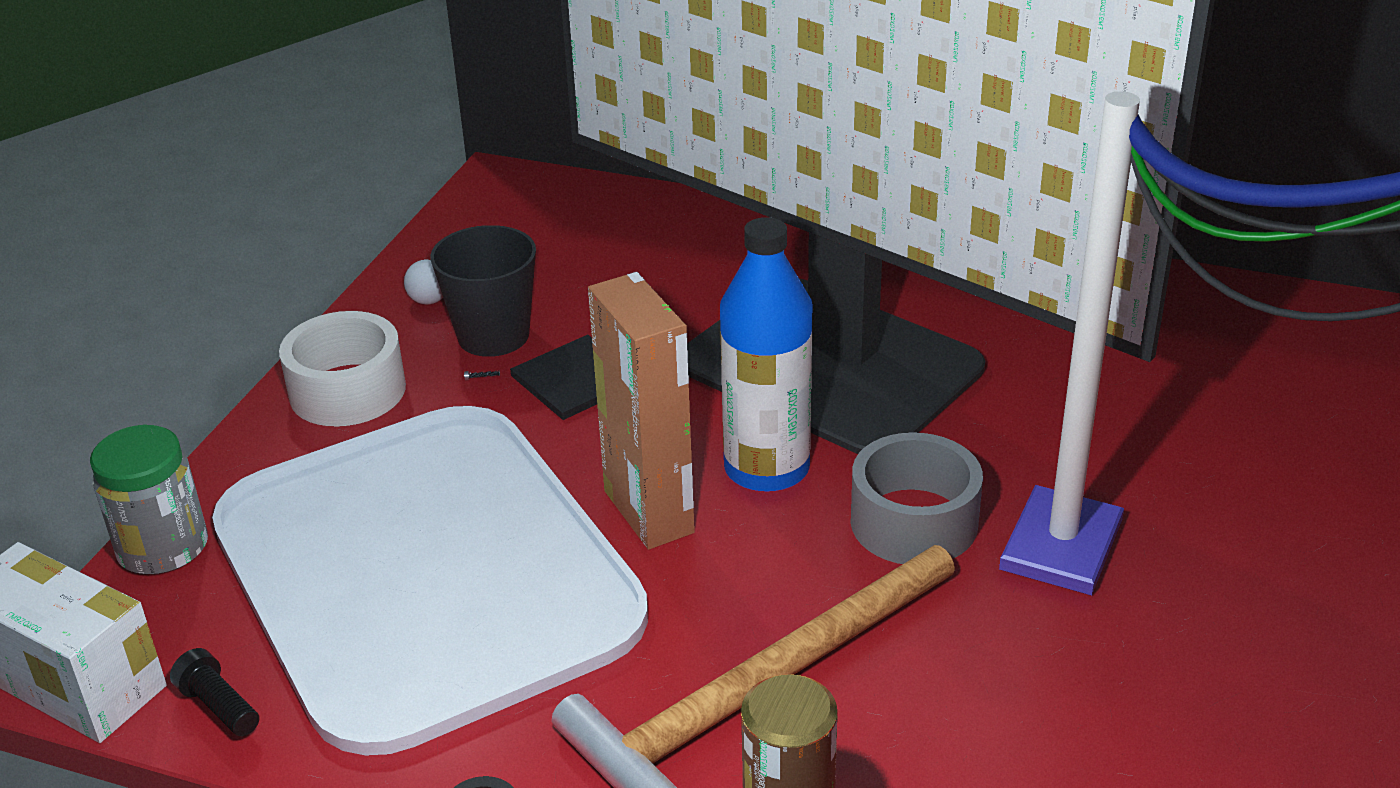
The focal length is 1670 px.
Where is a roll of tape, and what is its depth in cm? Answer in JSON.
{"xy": [346, 387], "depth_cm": 133.1}
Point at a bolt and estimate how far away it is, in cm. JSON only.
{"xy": [213, 690], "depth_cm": 108.9}
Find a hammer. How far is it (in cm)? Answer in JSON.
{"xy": [730, 688], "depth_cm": 107.8}
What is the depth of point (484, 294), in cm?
137.4
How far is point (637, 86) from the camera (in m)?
1.38
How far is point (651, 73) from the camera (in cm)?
135.9
